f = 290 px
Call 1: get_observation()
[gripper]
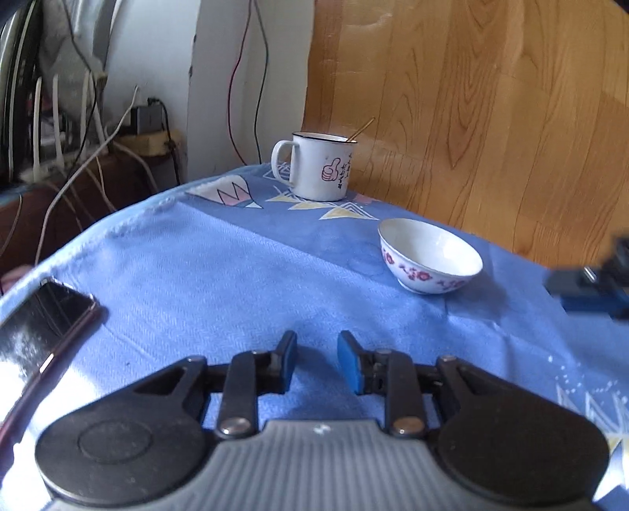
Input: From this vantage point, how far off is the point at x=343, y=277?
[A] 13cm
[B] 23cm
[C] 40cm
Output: [B] 23cm
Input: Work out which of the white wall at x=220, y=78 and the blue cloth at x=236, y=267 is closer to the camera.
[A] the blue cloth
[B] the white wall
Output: [A] the blue cloth
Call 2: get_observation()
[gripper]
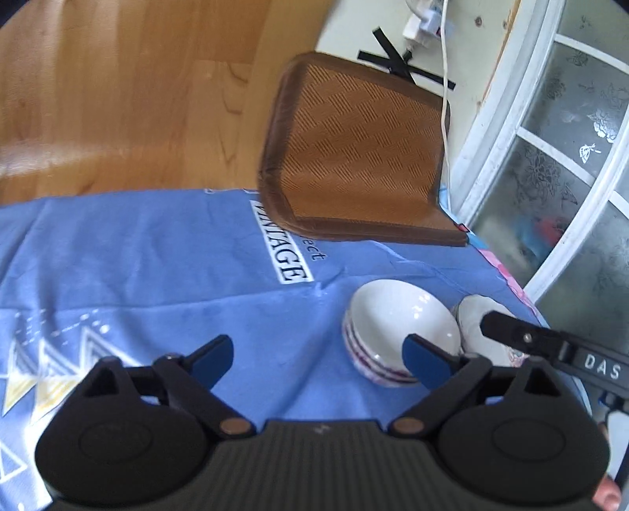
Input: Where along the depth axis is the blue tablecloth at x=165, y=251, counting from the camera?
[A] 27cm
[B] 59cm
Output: [A] 27cm
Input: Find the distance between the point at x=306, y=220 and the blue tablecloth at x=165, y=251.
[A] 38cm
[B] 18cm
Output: [B] 18cm
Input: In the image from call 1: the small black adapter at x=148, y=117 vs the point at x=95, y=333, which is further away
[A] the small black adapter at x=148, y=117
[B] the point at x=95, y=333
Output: [A] the small black adapter at x=148, y=117
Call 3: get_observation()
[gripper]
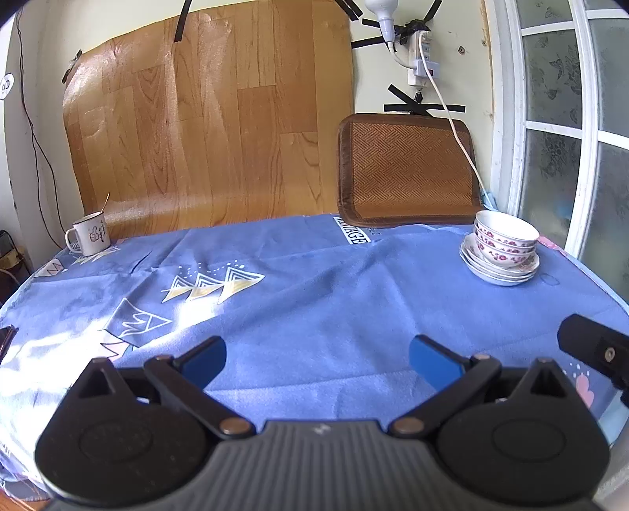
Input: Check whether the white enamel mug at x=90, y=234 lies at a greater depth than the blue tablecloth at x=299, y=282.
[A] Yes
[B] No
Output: [A] Yes
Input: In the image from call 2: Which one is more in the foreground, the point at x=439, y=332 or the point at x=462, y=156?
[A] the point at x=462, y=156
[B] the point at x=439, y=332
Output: [B] the point at x=439, y=332
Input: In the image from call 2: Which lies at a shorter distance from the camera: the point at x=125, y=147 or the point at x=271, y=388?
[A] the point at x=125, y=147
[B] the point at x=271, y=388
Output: [B] the point at x=271, y=388
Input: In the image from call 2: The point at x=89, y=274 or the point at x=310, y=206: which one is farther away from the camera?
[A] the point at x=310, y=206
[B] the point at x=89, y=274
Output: [A] the point at x=310, y=206
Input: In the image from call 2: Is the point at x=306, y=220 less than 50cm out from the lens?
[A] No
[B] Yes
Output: [B] Yes
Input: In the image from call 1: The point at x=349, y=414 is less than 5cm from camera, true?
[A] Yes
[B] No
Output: [B] No
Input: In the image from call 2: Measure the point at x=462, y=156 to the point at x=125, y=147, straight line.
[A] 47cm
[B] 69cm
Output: [B] 69cm
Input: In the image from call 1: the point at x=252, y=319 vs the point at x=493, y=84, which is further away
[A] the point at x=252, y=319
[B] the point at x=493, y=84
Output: [B] the point at x=493, y=84
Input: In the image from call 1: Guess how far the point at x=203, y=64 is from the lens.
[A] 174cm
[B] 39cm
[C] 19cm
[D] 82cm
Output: [B] 39cm
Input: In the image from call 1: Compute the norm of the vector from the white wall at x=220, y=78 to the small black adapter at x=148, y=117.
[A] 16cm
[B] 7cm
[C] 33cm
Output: [A] 16cm
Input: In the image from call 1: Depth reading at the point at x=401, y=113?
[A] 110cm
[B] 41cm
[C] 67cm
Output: [B] 41cm
